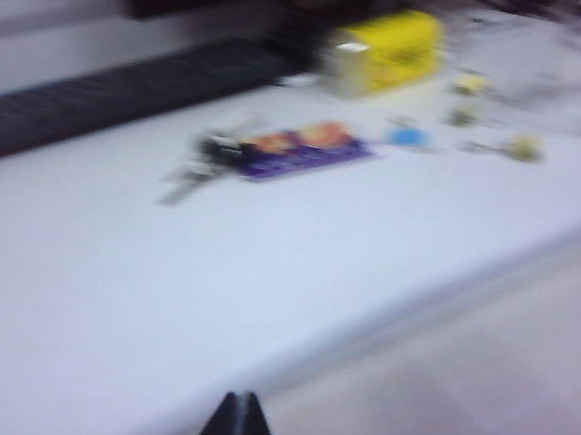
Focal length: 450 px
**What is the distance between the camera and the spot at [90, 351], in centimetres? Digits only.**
22.3

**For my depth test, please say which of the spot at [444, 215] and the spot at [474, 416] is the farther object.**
spot at [444, 215]

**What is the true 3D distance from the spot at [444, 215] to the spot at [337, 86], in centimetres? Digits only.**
21.5

